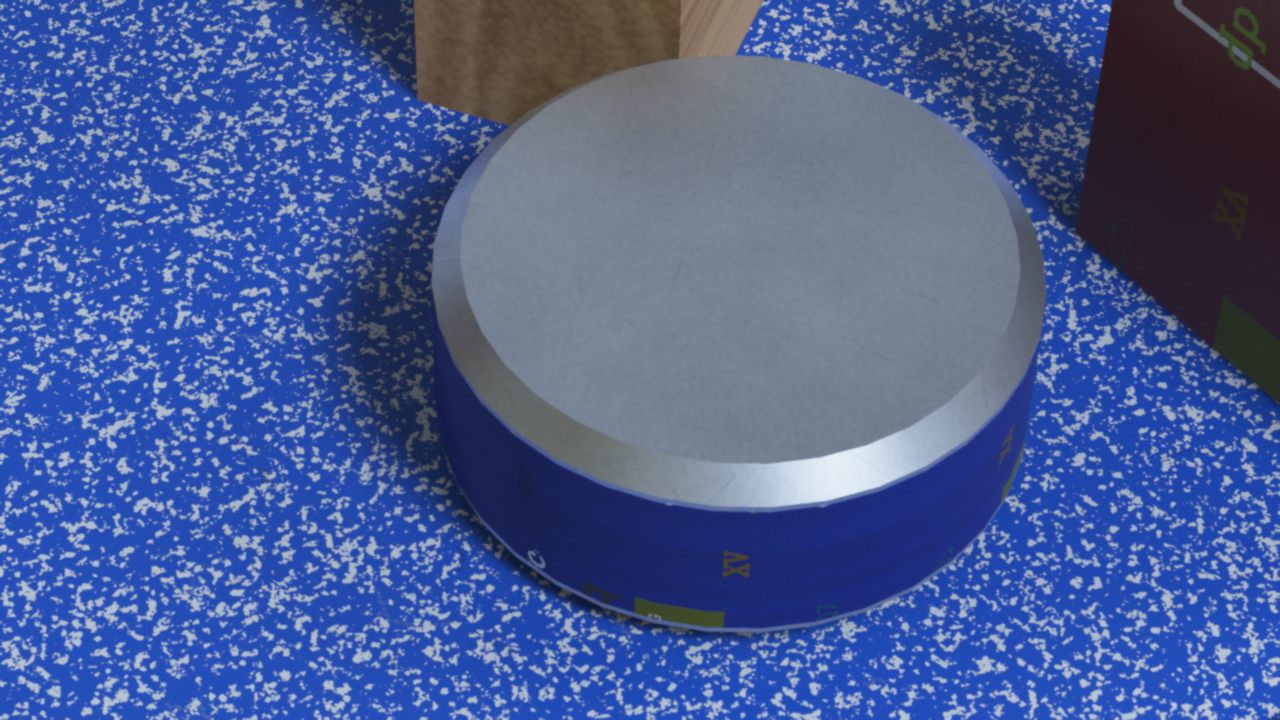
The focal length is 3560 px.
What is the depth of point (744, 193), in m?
0.50
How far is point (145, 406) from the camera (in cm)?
51.5
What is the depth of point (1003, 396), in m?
0.48
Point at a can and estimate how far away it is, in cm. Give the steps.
Position in the image: (735, 341)
Edge pixels: (431, 300), (1032, 386)
Span in pixels = √((1032 - 431)² + (386 - 300)²) = 607 px
Real span ≈ 8.3 cm
Distance = focal length · real span / span in pixels = 3560 · 8.3 / 607 = 48.7 cm
